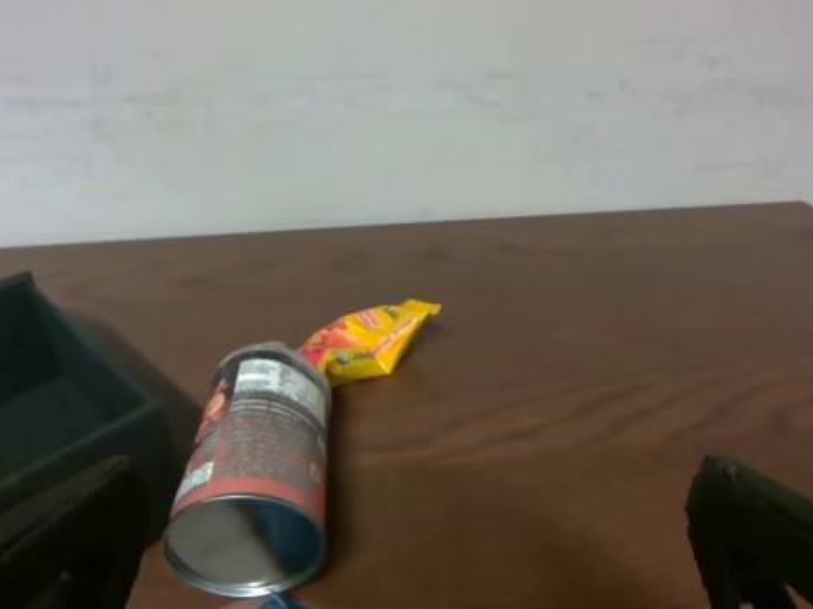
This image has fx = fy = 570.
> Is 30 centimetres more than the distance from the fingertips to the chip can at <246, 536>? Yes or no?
Yes
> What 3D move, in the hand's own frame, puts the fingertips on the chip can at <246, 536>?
Left: 6.8 centimetres, then down: 11.7 centimetres, then forward: 9.7 centimetres
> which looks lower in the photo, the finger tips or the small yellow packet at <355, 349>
The finger tips
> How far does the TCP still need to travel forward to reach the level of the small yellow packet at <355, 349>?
~25.2 centimetres
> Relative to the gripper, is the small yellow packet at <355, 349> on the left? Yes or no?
Yes
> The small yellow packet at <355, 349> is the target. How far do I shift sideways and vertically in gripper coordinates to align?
Left: 3.8 centimetres, then down: 11.8 centimetres
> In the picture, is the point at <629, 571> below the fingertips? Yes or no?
Yes
